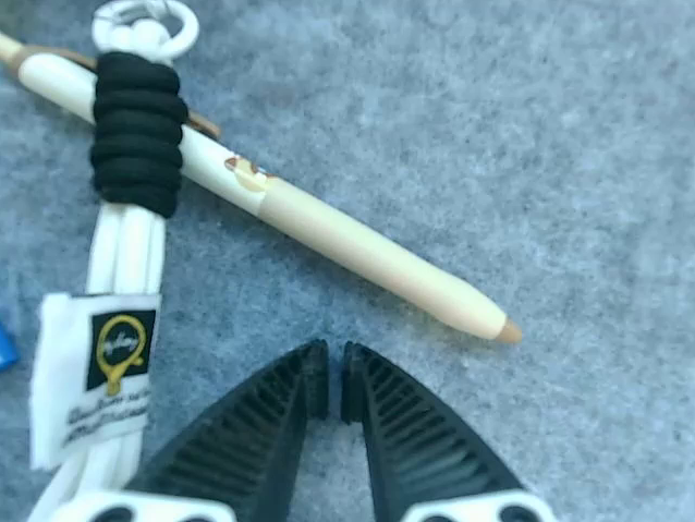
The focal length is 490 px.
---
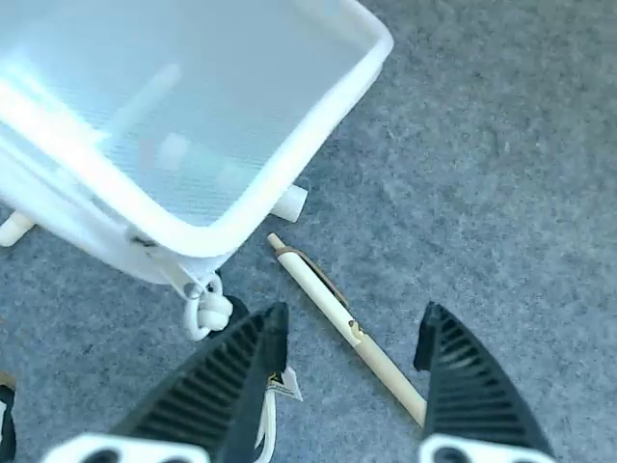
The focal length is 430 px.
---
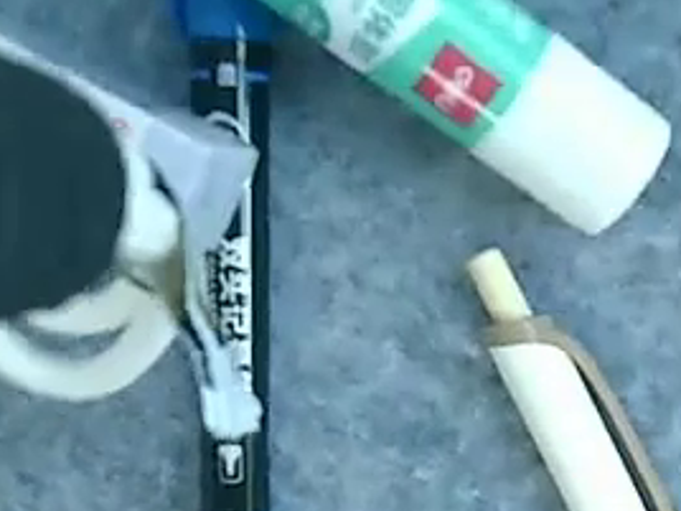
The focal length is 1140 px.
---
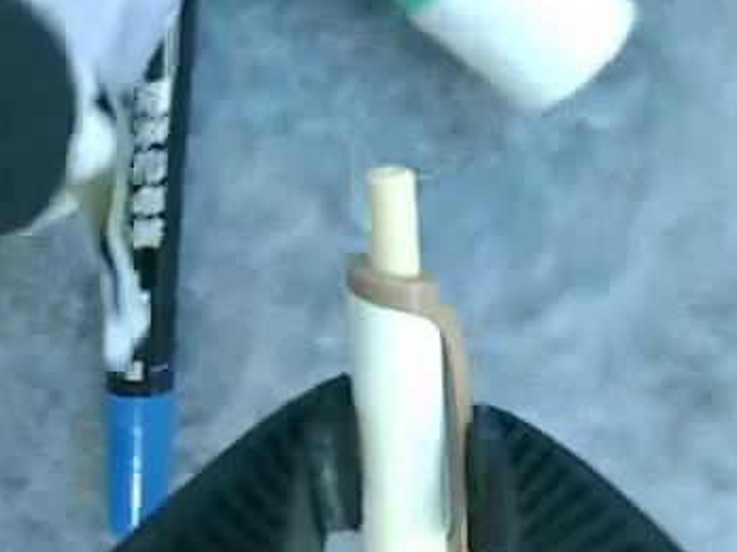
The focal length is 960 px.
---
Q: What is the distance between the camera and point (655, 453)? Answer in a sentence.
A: The distance between the lens and point (655, 453) is 15.4 centimetres.
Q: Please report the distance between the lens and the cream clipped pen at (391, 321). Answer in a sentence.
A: The range from the camera to the cream clipped pen at (391, 321) is 11.7 centimetres.
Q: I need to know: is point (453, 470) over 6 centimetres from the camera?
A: yes
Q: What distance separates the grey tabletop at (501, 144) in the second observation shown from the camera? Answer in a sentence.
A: The distance between the lens and the grey tabletop at (501, 144) in the second observation shown is 26.5 centimetres.
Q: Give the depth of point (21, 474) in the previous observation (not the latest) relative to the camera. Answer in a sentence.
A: The image puts point (21, 474) in the previous observation (not the latest) at a depth of 18.6 centimetres.
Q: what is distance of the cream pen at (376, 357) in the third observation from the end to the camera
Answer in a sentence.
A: The range from the camera to the cream pen at (376, 357) in the third observation from the end is 23.1 centimetres.
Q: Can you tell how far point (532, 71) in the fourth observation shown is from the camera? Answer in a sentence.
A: The range from the camera to point (532, 71) in the fourth observation shown is 11.9 centimetres.
